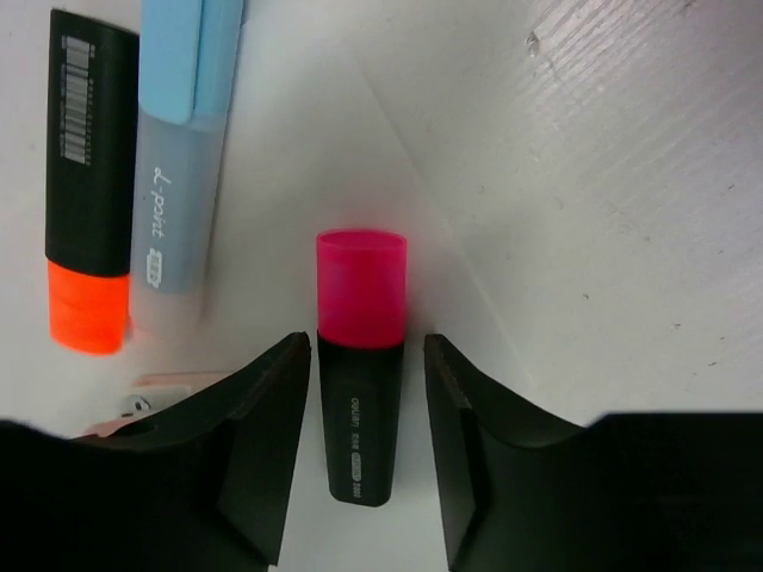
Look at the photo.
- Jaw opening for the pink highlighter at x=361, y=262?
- 2.6 centimeters.
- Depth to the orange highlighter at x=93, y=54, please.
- 12.2 centimeters.
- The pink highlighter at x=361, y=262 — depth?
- 12.5 centimeters.
